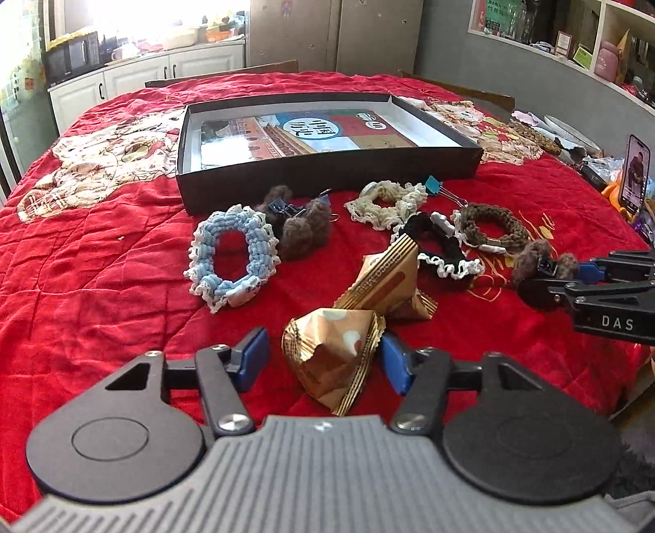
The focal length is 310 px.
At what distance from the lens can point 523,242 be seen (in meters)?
0.225

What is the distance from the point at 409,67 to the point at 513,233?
163.5 centimetres

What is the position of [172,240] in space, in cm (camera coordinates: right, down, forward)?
(-11.7, -1.5, 21.3)

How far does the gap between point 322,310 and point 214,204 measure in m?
0.150

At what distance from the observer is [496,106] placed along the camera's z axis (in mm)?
781

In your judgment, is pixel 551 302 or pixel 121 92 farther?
pixel 121 92

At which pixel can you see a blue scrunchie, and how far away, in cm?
(229, 254), 21.0 cm

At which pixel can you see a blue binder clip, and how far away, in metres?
(434, 184), 0.295 metres

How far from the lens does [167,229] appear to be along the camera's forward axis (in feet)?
0.737

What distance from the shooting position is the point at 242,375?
0.094 meters

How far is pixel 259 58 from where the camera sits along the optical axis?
124.1cm

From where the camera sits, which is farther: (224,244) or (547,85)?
(547,85)

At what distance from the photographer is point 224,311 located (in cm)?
17.7

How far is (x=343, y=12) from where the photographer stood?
1.155 m

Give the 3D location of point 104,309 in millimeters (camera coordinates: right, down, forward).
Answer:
(-150, 33, 166)

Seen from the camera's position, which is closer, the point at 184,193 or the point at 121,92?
the point at 184,193

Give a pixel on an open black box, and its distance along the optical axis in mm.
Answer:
[328,172], 257 mm

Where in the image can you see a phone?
[635, 176]

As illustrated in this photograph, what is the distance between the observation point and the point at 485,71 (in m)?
1.057

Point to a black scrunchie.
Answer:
(438, 246)

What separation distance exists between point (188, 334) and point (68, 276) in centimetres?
13.5

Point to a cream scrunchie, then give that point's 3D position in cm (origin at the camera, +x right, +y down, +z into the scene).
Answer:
[385,205], at (5.3, -4.9, 26.2)

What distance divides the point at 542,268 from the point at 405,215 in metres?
0.117
